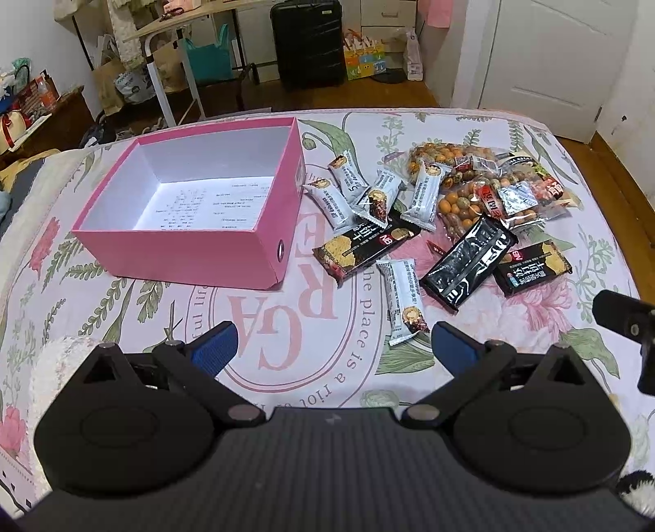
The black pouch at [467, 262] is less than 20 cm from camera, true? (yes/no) No.
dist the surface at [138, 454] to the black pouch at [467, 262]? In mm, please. Close to 347 mm.
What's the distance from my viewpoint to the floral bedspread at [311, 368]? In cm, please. 29.8 cm from the camera.
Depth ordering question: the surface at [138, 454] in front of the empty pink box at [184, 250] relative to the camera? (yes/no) Yes.
